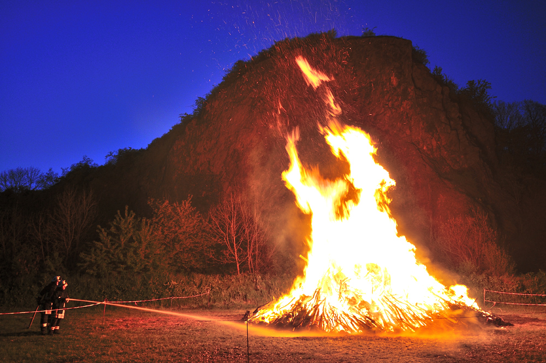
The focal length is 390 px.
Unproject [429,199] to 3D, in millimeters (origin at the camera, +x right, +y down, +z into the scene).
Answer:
(11235, 1309, 28109)

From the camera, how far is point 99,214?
34.7 m

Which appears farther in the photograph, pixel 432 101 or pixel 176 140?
pixel 176 140

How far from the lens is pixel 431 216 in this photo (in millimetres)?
27750

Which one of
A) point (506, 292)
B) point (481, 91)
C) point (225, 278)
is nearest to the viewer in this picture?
point (506, 292)

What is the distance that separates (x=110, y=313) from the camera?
1464 cm

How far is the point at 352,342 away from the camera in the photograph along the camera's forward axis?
9.16 m

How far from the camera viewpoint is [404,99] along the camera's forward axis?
2970 cm

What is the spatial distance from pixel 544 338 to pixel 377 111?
22.8 m

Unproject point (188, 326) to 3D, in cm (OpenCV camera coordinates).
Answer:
(-250, 429, 1163)

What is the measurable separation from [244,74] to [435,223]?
1991 centimetres

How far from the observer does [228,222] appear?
26.2 m

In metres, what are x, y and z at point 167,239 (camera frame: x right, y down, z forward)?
(-6.69, 3.67, 25.02)

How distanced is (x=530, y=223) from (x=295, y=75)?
21.1m

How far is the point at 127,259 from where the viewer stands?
20.8 meters

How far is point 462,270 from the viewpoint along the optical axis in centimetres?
1973

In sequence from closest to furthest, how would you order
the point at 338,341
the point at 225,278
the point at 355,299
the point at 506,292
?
the point at 338,341
the point at 355,299
the point at 506,292
the point at 225,278

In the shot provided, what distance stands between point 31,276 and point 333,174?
1992 centimetres

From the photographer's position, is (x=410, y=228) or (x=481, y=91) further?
(x=481, y=91)

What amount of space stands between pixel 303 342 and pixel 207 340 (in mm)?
2352

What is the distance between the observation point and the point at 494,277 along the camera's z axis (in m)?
17.6

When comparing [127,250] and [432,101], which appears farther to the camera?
[432,101]

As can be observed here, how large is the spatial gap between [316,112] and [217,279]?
1644 cm
